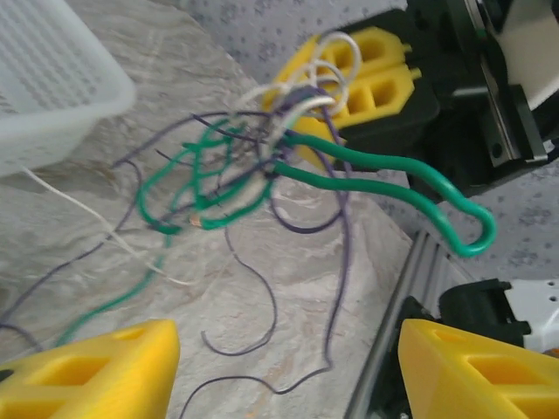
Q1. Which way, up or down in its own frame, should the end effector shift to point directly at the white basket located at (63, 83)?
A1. For pointing at the white basket located at (63, 83), the required vertical shift in the gripper's frame is up.

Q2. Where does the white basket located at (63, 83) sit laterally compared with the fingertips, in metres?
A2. Roughly 0.212 m to the left for the white basket located at (63, 83).

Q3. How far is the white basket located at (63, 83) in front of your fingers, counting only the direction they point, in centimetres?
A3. Around 26.7 cm to go.

